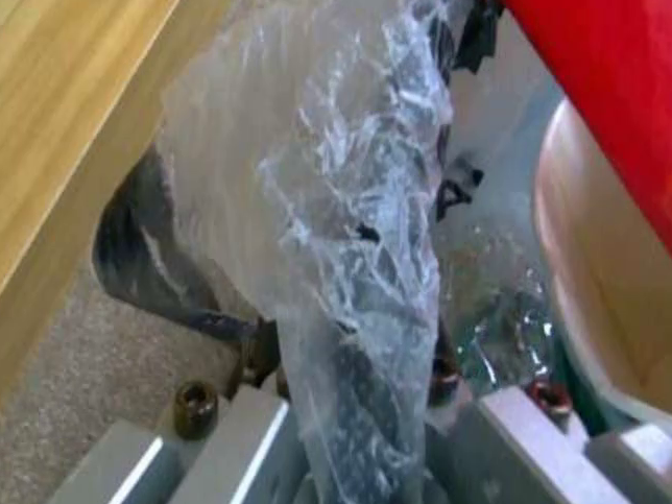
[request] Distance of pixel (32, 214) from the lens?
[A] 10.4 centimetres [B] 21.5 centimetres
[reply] B
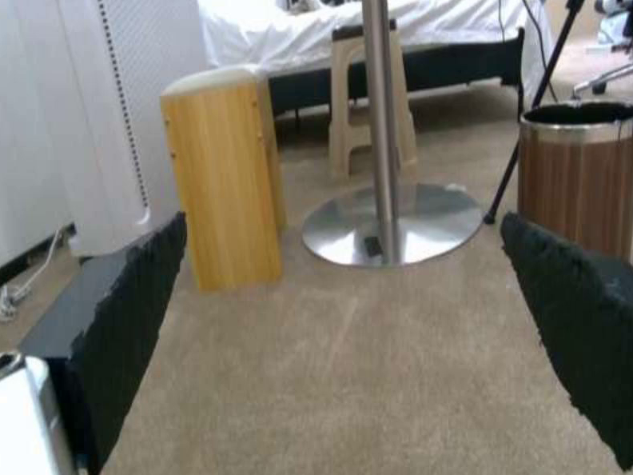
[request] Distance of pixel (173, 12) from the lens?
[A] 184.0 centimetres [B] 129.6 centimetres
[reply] B
